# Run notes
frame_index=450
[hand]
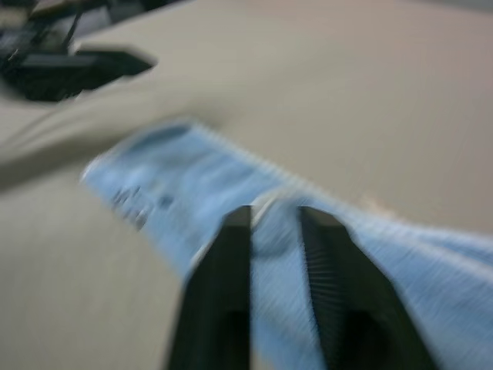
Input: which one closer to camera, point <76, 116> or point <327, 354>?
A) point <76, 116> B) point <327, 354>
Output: B
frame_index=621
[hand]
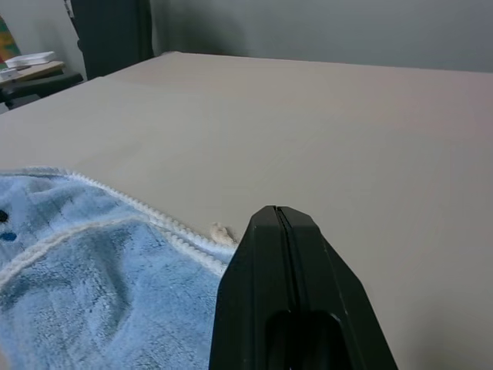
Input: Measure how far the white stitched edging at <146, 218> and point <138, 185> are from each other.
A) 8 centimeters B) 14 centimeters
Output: A
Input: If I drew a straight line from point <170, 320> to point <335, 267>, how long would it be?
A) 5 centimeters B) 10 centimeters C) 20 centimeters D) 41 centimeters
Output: B
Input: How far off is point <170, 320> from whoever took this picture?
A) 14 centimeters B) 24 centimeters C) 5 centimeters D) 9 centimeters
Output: A
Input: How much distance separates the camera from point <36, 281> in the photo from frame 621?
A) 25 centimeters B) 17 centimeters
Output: B
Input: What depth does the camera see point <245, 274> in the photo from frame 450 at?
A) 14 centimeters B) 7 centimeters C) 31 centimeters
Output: B
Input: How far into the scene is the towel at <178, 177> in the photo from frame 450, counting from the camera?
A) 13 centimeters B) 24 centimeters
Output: B
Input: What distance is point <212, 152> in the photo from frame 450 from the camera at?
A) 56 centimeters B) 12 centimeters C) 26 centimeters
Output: C
